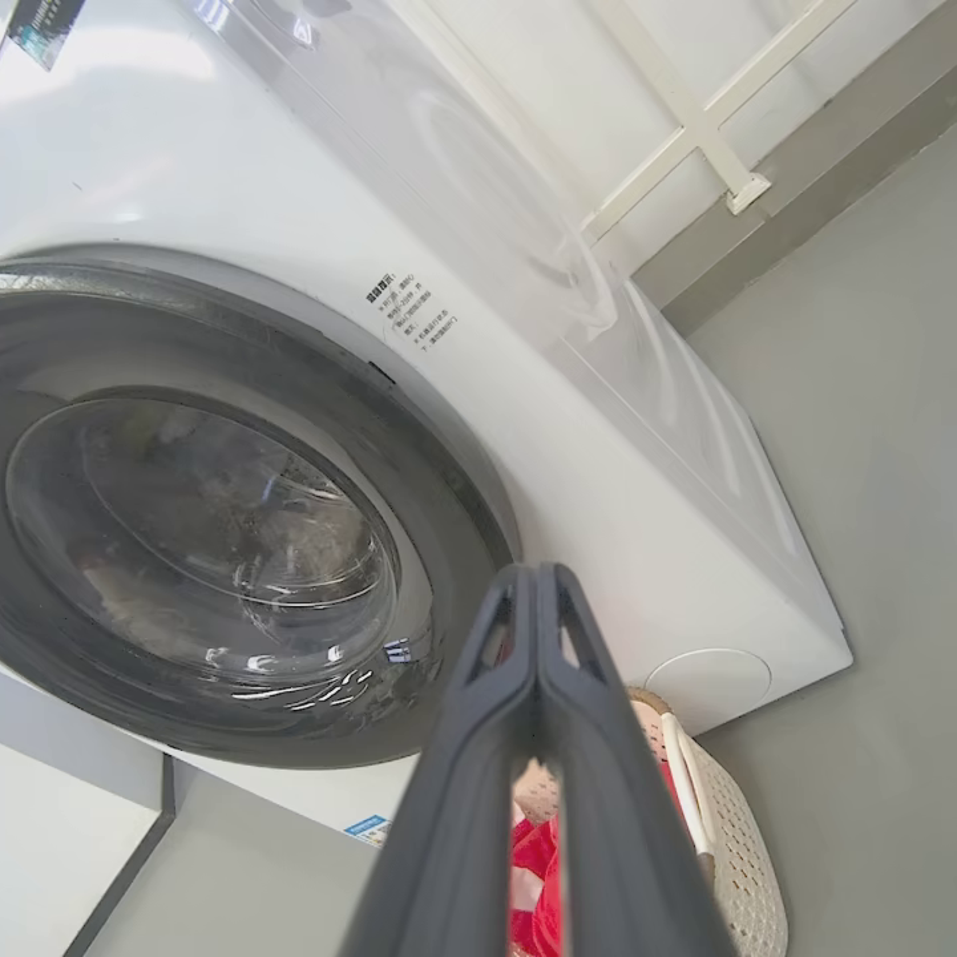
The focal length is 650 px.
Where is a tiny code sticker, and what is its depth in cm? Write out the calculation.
Pixel: (400, 297)
Edges: (380, 278), (441, 339)
Apparent size = sqrt((441 - 380)**2 + (339 - 278)**2) = 86 px
Actual size ~ 4.5 cm
Distance = focal length * actual size / apparent size = 650 * 4.5 / 86 = 34.0 cm
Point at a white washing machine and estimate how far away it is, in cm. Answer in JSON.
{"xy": [181, 360], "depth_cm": 33.9}
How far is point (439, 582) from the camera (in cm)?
42.1
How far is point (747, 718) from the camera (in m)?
0.553
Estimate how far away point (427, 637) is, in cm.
45.8
